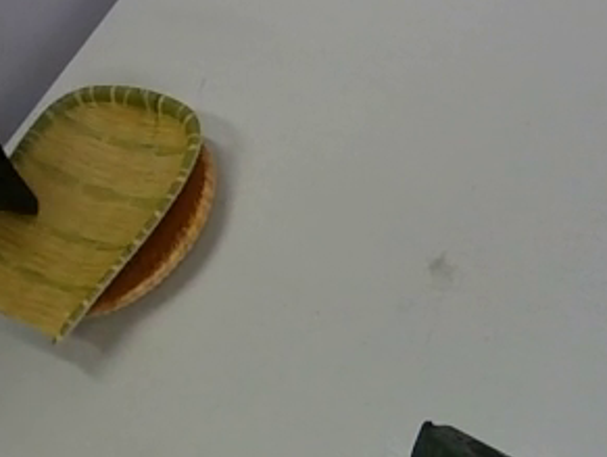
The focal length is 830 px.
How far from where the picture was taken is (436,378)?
46.1cm

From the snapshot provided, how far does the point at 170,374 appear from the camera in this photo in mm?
539

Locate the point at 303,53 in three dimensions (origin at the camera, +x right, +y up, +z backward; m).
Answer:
(-0.002, 0.134, -0.665)

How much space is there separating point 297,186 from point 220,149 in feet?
0.287

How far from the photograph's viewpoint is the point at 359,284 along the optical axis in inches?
20.40

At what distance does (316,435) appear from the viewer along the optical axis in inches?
18.51

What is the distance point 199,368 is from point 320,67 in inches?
9.94

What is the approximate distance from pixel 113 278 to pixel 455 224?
235mm

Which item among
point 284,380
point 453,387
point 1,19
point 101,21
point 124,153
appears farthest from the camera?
point 101,21

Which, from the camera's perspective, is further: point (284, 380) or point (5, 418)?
point (5, 418)

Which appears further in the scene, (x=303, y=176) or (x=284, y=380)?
(x=303, y=176)

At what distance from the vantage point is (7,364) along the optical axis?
61.2cm

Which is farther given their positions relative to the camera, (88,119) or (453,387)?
(88,119)

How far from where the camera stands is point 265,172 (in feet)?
1.998

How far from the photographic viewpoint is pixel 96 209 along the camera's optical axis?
2.024ft

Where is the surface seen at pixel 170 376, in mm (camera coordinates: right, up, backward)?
(-88, -98, -538)

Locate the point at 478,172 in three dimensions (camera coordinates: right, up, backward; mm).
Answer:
(104, 33, -530)

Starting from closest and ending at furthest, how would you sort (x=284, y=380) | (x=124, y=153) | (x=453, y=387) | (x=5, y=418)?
(x=453, y=387), (x=284, y=380), (x=5, y=418), (x=124, y=153)

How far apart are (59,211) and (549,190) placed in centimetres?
35.2

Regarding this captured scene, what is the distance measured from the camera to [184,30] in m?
0.755

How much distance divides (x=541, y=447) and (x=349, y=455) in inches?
3.91

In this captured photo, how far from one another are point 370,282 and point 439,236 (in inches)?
1.91

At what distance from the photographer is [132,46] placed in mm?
777
